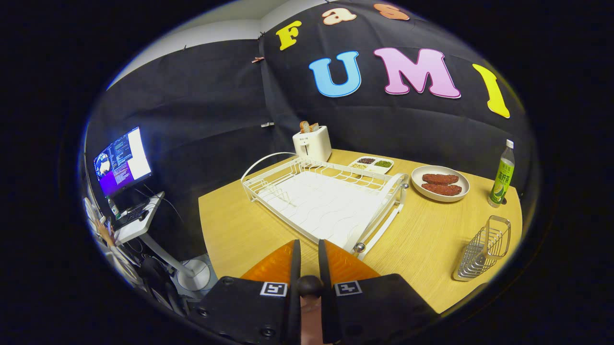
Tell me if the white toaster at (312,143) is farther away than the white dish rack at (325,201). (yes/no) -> yes
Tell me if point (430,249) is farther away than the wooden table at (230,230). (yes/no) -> no
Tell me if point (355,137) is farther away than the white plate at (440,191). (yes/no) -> yes
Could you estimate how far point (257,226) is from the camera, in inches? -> around 14.9 in
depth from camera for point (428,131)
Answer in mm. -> around 501 mm
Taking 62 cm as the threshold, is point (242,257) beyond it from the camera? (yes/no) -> no
